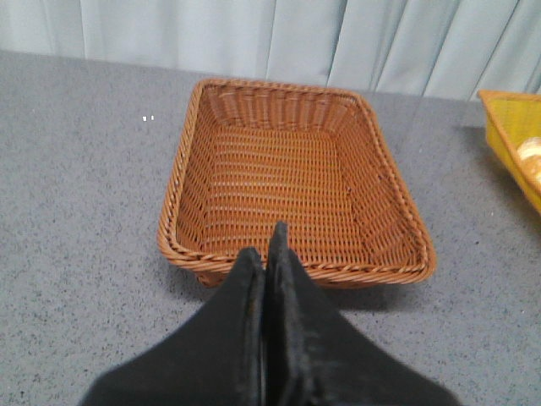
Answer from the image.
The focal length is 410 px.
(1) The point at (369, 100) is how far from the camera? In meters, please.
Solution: 0.754
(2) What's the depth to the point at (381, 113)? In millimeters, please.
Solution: 717
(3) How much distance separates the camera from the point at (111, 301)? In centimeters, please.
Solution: 36.6
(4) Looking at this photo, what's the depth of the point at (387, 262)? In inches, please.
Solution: 16.1
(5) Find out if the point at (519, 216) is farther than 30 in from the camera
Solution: nope
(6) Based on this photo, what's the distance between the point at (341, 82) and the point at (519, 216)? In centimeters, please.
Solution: 38.0
